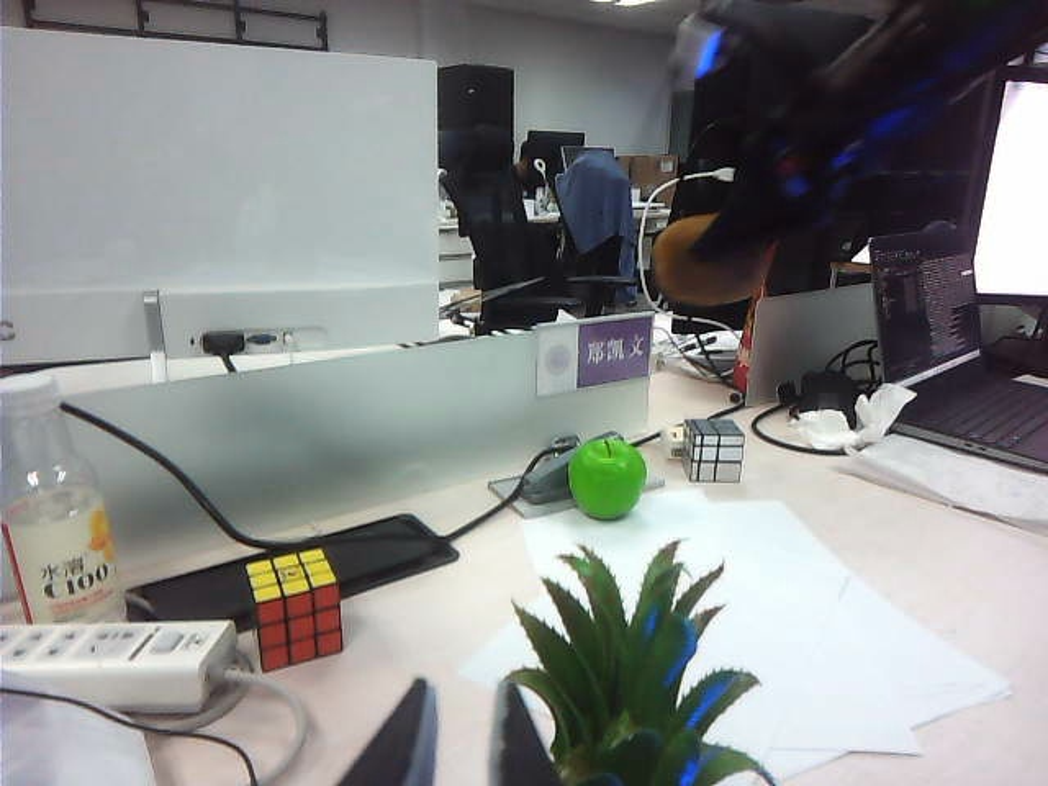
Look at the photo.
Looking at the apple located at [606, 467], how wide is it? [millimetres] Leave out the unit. 77
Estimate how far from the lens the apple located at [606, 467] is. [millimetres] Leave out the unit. 729
